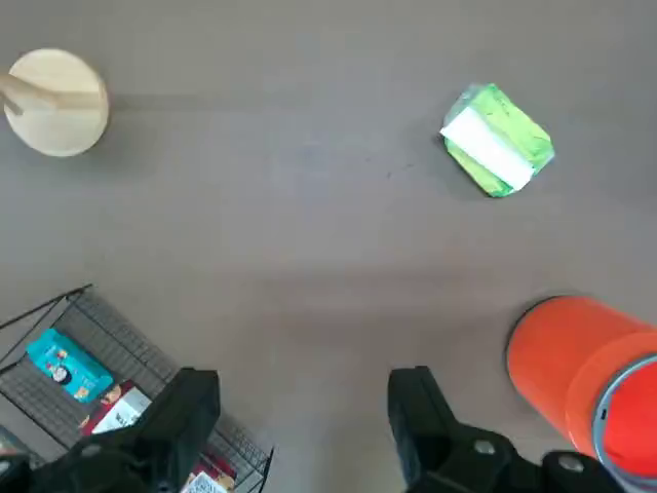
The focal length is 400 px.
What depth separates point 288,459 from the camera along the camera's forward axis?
2.135 ft

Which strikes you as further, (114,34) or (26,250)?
(26,250)

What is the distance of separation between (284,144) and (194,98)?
148 millimetres

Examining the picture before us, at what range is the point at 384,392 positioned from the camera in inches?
24.83

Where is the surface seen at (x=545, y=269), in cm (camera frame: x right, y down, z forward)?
(32.5, 2.9, 60.1)

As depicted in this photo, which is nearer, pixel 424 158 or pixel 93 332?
pixel 424 158

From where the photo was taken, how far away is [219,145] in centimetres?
58.6

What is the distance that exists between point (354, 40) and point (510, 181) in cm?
29.4

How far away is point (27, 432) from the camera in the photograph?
25.38 inches

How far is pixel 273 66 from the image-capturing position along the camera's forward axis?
569 mm

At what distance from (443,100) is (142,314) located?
563mm

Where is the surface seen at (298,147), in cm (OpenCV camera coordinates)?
(-4.9, -15.2, 58.4)

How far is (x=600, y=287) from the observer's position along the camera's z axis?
1.977ft

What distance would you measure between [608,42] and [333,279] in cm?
51.9

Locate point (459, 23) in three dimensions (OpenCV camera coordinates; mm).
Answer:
(181, -322, 557)

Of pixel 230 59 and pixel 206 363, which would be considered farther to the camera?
pixel 206 363

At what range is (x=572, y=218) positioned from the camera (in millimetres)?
590

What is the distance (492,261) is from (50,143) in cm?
68.1

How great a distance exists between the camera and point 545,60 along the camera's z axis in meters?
0.562

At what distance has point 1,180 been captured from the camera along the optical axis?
59.9 centimetres

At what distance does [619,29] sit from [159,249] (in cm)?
73.9
